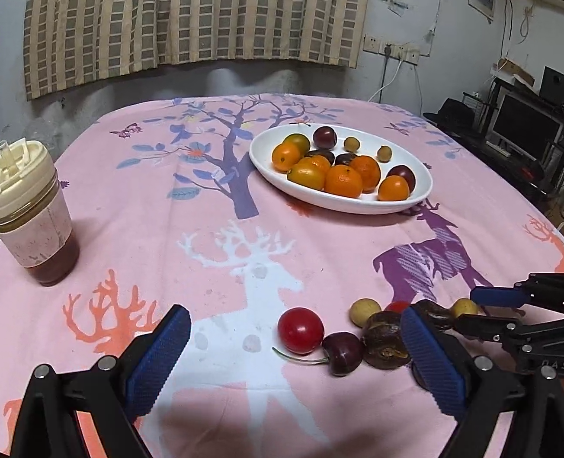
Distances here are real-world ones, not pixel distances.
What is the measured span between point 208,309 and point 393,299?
0.494 feet

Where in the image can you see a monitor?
(523,123)

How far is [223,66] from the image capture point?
90.6cm

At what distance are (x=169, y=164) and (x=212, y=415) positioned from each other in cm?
31.9

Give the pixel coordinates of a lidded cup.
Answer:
(27, 209)

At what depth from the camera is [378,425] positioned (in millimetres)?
125

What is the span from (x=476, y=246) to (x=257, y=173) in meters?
0.294

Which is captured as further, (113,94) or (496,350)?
(113,94)

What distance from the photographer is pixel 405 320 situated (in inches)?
3.96

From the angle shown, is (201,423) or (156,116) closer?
(201,423)

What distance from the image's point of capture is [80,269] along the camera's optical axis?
0.646 feet

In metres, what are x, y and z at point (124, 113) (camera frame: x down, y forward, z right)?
(-0.274, 0.509, -0.376)

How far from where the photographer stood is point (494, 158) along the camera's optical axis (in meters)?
0.842

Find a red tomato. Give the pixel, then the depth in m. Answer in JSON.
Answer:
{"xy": [300, 330], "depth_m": 0.158}

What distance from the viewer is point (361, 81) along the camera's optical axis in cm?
107.9

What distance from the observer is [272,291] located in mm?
207

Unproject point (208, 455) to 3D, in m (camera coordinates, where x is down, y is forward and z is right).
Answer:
(0.128, 0.106, -0.044)

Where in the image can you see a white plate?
(421, 192)

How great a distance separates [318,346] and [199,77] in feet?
3.517

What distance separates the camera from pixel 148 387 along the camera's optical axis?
69 mm

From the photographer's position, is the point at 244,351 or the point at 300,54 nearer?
the point at 244,351

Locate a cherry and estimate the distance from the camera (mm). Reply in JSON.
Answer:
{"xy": [344, 353], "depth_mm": 146}
